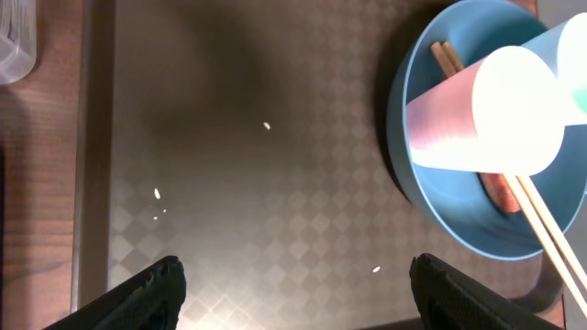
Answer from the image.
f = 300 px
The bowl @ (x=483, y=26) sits 269 millimeters from the gripper's fingertips.
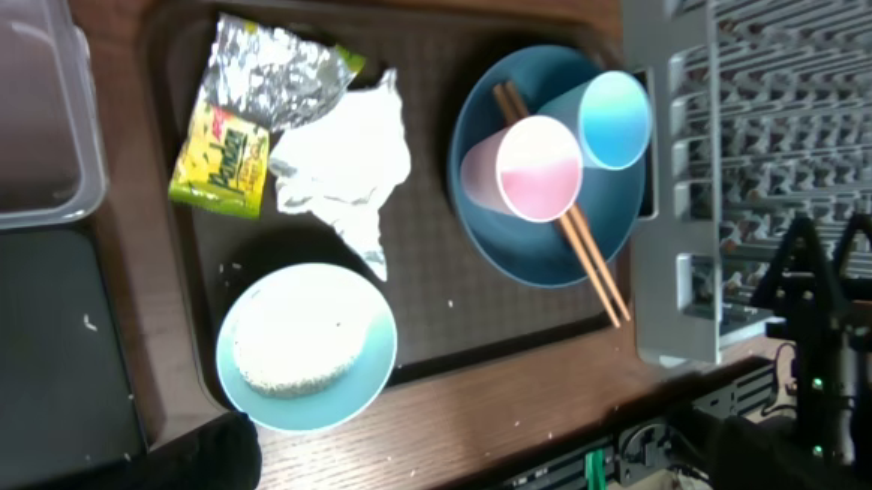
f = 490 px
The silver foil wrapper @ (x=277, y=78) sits 319 millimeters from the gripper's fingertips.
